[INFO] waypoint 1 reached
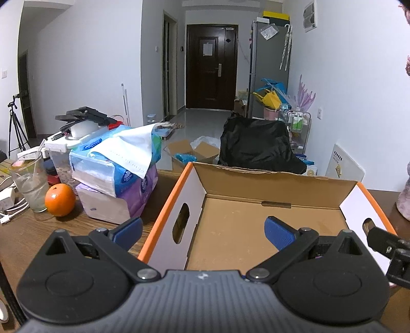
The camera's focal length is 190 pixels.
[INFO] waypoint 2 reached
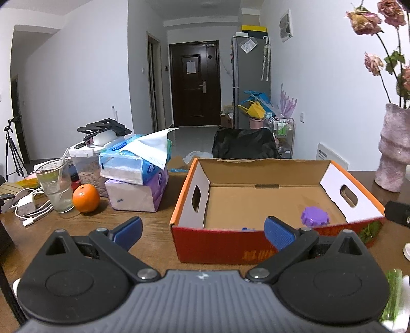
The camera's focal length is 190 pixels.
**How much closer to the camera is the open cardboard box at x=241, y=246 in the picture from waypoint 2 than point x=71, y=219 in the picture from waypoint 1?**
0.06 m

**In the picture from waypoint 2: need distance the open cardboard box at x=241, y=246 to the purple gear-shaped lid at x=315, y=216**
0.16 m

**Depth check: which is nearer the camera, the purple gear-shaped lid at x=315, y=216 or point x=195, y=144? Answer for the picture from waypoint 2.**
the purple gear-shaped lid at x=315, y=216

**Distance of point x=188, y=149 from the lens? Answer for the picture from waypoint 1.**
1.81 m

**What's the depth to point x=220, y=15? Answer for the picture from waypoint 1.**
3.21 m

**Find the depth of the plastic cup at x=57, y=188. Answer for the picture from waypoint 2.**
0.32 m

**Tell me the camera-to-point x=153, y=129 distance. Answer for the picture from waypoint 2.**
3.38 m

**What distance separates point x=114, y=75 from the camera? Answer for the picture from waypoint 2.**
2.16 m

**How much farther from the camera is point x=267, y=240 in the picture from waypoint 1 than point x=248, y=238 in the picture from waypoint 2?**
0.05 m

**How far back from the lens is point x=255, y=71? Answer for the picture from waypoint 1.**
2.35 m

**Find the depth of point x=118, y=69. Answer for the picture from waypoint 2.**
2.13 m

